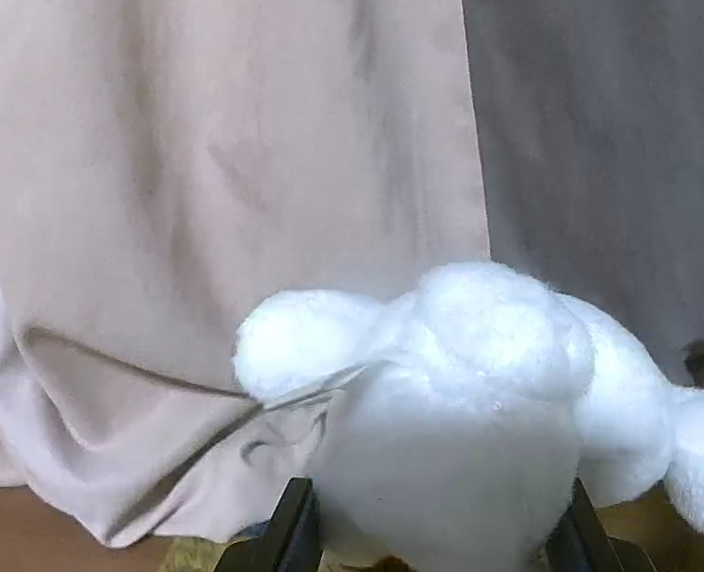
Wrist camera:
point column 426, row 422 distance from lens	9.0 centimeters
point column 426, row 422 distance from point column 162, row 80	34.5 centimeters
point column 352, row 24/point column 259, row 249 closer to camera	point column 352, row 24
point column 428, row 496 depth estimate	8.7 centimeters
